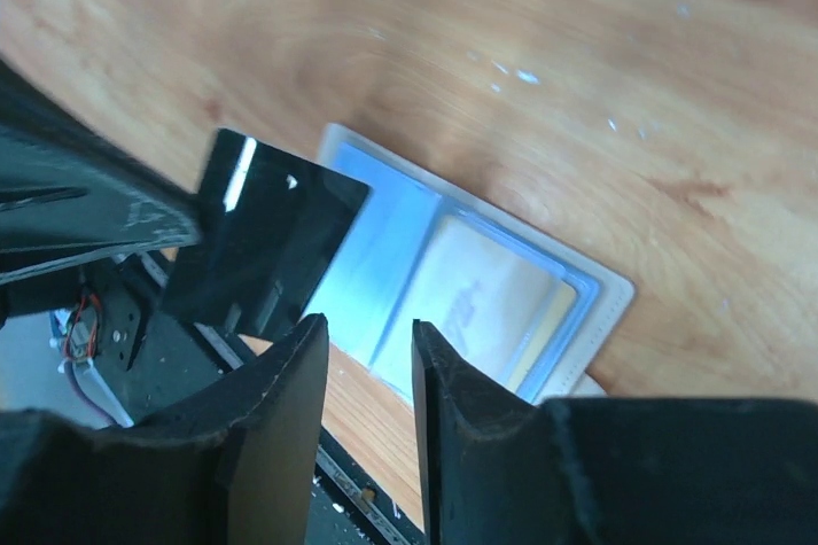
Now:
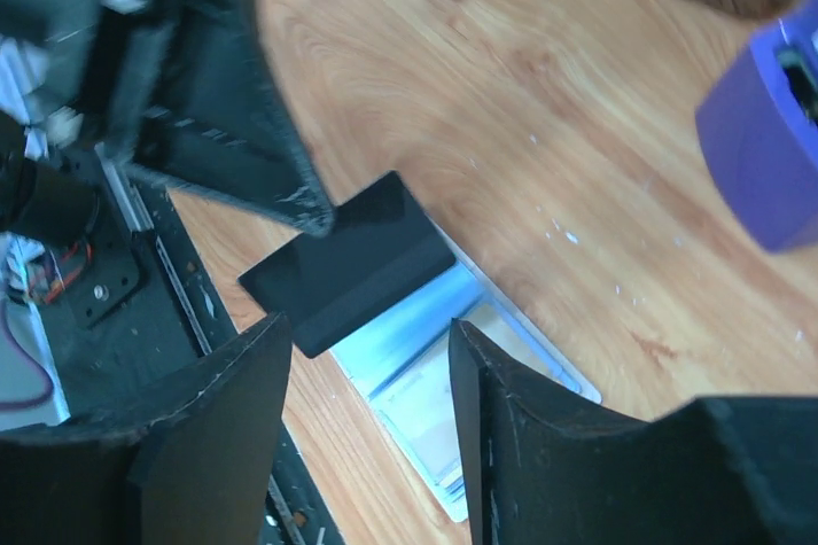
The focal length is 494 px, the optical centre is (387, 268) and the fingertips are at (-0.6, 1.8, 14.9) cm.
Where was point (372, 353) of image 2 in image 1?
[356, 315]
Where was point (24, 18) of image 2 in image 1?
out of view
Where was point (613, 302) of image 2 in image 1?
[611, 145]
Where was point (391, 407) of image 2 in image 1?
[391, 372]
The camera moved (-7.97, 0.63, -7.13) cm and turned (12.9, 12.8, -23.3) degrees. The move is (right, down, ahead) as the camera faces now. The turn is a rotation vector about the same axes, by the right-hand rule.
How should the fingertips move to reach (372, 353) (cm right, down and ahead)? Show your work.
Match in image 1: (356, 315)
Lens distortion: small
Without the rotation = (356, 315) rotated by (-12.9, -12.8, 23.3) degrees = (199, 392)
Parallax in x = 199 − 372 = -173 px
Pixels from centre = 199 − 387 = -188 px
Depth = (focal length × move right − pixels from centre × move ahead) ÷ parallax = (494 × (-7.97) − (-188) × (-7.13)) ÷ (-173) = (-3937.18 − 1340.44) ÷ (-173) = -5277.62 ÷ (-173) = 30.5 cm
Right of the camera = (x − centre x) × depth ÷ focal length = (372 − 387) × 30.5 ÷ 494 = -0.9 cm
Down from the camera = (y − centre y) × depth ÷ focal length = (353 − 268) × 30.5 ÷ 494 = 5.2 cm
Offset = (right, down, depth) − fingertips = (-0.9, 5.2, 30.5) − (-0.6, 1.8, 14.9) = (-0.3, 3.4, 15.6) cm
Between the fingers? no
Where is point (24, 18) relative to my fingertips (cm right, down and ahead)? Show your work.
Match in image 1: out of view, so can't triangulate
Depth ≈ 15.7 cm
Right of the camera ≈ -11.7 cm
Down from the camera ≈ -8.0 cm
Offset = (right, down, depth) − fingertips = (-11.7, -8.0, 15.7) − (-0.6, 1.8, 14.9) = (-11.1, -9.8, 0.8) cm
Between the fingers? no
